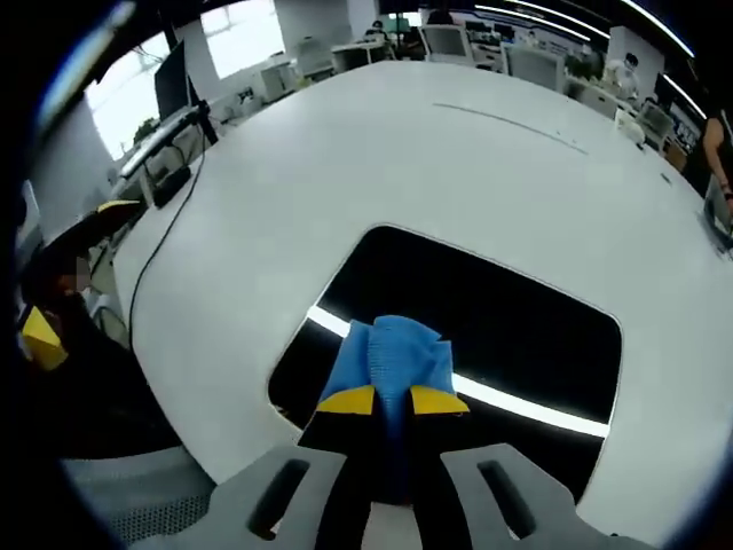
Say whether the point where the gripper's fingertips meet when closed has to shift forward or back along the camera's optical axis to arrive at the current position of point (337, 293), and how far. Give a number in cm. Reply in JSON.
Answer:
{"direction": "forward", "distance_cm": 3.6}

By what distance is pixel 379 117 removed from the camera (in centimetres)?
32.6

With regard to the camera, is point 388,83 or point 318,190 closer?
point 318,190

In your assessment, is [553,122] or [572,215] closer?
[572,215]

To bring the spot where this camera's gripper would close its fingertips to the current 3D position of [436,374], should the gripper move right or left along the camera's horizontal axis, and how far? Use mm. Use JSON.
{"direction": "right", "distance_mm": 17}

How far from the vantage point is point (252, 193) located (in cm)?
25.3

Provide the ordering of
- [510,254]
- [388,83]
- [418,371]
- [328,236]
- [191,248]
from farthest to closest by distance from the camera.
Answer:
[388,83] → [191,248] → [328,236] → [510,254] → [418,371]

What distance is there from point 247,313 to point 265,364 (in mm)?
46

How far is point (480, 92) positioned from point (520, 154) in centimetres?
32.5

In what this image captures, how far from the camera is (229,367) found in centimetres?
14.6

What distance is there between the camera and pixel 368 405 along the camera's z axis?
8.4 centimetres

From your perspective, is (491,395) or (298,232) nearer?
(491,395)

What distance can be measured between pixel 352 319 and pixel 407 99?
44.6 centimetres

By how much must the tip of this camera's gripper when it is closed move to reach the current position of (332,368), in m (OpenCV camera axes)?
(-0.041, -0.002, 0.009)

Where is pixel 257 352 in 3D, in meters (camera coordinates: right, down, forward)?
(-0.089, 0.052, 0.151)

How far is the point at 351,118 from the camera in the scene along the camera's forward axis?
337mm

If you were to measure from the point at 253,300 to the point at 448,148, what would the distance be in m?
0.269

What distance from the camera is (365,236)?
18.6cm

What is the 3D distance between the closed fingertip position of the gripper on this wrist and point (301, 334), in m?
0.071

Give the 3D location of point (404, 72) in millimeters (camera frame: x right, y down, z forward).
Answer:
(73, -652, 549)

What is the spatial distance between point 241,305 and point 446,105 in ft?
1.454

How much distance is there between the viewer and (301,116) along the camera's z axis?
383 mm

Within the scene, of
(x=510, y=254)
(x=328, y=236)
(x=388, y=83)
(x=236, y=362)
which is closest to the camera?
(x=236, y=362)

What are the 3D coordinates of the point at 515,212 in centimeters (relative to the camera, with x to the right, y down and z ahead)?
(12.5, -6.3, 19.3)

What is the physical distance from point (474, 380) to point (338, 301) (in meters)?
0.100

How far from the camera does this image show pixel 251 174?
10.97 inches

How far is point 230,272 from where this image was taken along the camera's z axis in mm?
192
